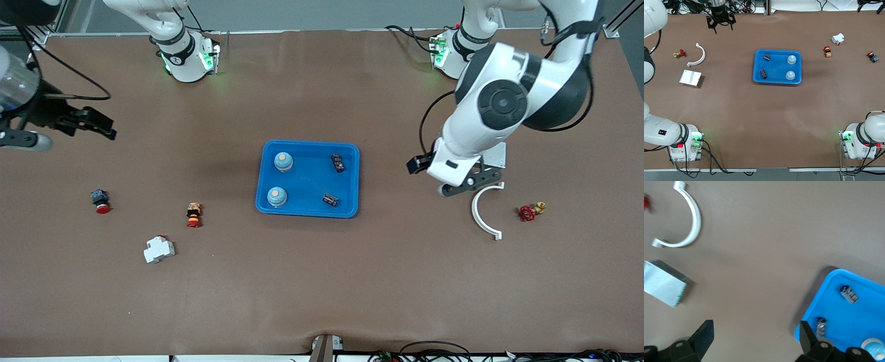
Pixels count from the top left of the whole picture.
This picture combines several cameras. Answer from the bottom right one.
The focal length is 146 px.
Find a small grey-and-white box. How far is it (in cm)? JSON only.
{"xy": [664, 283], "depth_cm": 43.3}
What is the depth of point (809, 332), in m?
0.122
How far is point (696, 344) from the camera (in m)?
0.115
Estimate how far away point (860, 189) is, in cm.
35.7
